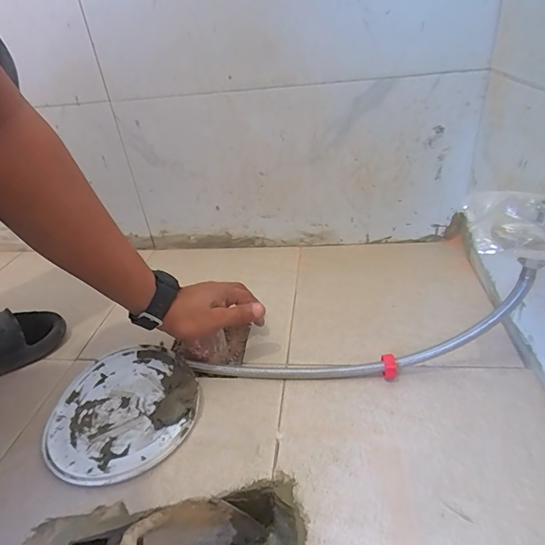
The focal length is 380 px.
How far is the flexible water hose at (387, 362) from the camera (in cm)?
43.3
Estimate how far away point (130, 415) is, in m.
0.42
